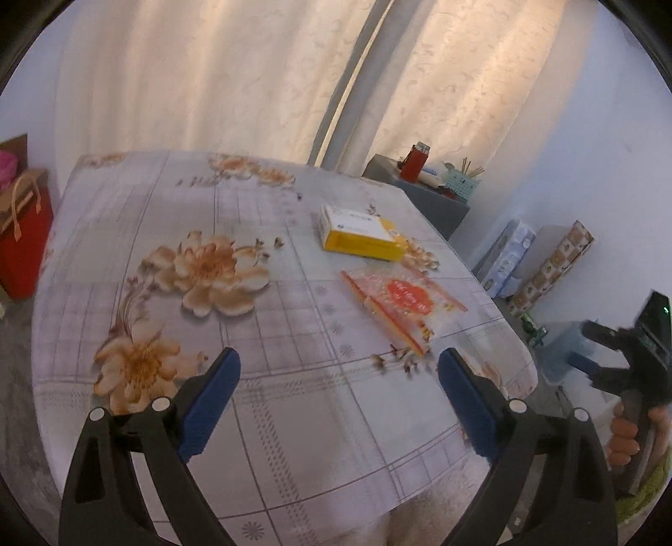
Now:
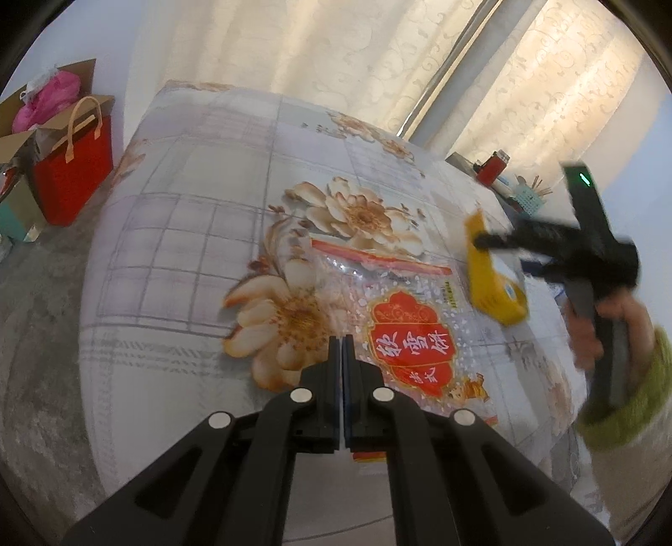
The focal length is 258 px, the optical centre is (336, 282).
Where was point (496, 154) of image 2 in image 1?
[415, 147]
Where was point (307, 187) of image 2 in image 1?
[160, 251]
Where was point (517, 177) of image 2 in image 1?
[445, 164]
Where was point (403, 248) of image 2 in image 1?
[244, 286]
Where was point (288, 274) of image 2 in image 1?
[133, 333]
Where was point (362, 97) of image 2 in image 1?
[270, 123]
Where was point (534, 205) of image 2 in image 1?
[468, 188]
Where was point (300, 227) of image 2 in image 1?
[147, 292]
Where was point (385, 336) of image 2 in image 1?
hidden
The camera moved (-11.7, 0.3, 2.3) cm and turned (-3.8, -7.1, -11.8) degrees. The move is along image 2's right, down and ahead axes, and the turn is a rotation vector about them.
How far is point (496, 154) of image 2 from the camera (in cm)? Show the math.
Same point in image 1: (415, 147)
Lens distortion: too large to triangulate
Estimated depth: about 85.4 cm
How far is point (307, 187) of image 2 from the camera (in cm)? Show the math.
Same point in image 1: (160, 251)
Lens distortion: too large to triangulate
Estimated depth: about 21.7 cm
